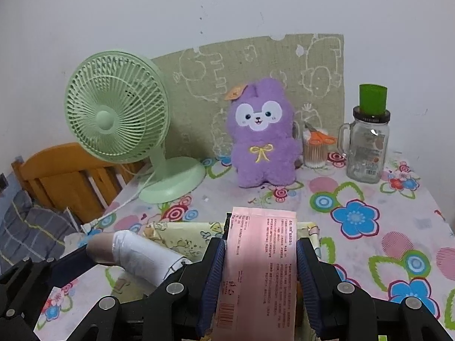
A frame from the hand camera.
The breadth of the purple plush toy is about 12.0 centimeters.
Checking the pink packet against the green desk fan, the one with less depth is the pink packet.
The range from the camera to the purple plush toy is 42.6 centimeters.
